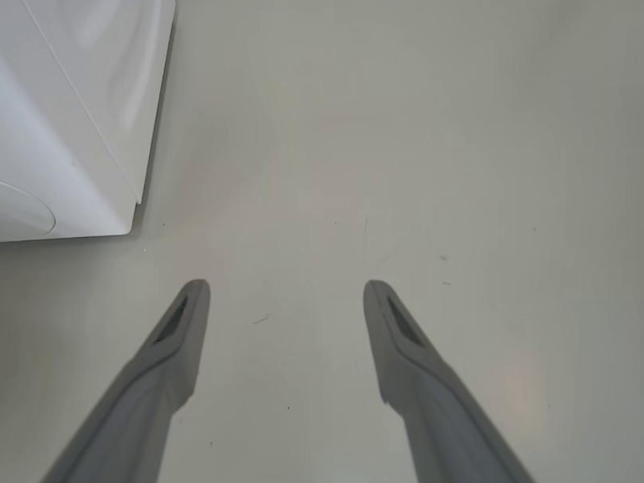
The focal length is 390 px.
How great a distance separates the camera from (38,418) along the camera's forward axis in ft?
0.971

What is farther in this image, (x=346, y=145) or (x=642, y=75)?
(x=642, y=75)

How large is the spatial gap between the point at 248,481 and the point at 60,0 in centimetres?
36.3

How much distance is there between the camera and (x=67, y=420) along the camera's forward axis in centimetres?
29.7

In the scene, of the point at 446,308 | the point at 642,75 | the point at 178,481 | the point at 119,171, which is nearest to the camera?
the point at 178,481

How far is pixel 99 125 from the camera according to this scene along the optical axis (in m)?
0.288

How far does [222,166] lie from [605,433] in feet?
1.392

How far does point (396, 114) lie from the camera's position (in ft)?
1.622

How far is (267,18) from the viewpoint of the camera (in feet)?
1.876

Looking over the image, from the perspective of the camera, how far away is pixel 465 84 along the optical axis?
53.1 centimetres

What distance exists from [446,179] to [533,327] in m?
0.172

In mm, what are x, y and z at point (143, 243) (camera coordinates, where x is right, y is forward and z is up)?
(-180, 379, -3)

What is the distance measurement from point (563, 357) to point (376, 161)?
0.847 feet

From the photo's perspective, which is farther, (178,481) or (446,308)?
(446,308)

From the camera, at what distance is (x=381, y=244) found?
1.324 feet

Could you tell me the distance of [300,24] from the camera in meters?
0.570

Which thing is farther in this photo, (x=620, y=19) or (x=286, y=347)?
(x=620, y=19)

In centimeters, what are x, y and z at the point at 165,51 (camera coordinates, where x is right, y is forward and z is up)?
(-20.6, 48.8, 25.3)

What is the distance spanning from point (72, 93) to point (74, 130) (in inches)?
1.00

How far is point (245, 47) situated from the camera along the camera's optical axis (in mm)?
537

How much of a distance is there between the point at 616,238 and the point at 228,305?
1.309 feet

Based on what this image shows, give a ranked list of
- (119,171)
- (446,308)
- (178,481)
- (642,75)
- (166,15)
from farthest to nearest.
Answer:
(642,75) → (166,15) → (446,308) → (119,171) → (178,481)

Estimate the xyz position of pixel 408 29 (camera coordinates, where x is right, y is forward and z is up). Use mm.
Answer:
(128, 581, 312)
